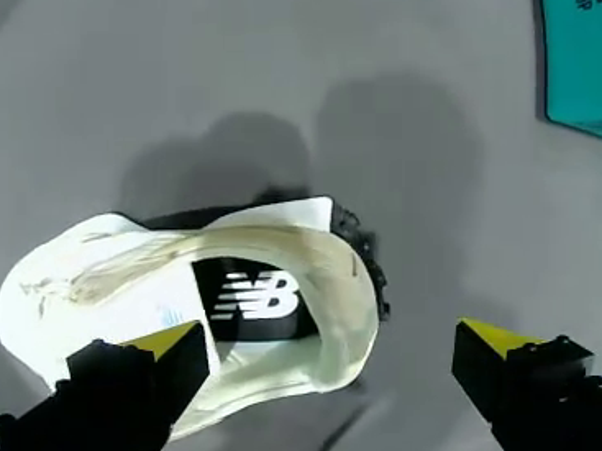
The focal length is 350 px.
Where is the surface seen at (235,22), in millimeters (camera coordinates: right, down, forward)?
(-48, -139, 208)

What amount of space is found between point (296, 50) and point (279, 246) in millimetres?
140

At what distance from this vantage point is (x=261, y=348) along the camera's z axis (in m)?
0.193

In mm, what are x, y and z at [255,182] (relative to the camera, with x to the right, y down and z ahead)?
(-30, -28, 227)

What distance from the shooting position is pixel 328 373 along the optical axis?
0.469 feet

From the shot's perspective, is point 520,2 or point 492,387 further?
point 520,2

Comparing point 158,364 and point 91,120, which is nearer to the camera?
point 158,364

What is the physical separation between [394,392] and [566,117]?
259 millimetres

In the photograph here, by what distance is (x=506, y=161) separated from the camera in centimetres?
22.5

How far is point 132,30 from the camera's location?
0.676 feet

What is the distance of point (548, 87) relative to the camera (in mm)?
210

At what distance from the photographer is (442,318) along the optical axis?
24.5cm

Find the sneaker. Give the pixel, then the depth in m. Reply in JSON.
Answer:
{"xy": [112, 292], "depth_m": 0.136}

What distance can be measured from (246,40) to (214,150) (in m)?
0.079

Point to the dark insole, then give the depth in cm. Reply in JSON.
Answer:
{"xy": [250, 300], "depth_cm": 19.8}

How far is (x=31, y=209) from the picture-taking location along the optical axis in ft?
0.743

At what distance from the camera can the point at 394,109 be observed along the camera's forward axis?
0.219 meters

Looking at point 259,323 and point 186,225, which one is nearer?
point 259,323

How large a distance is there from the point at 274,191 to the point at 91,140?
5.71 inches
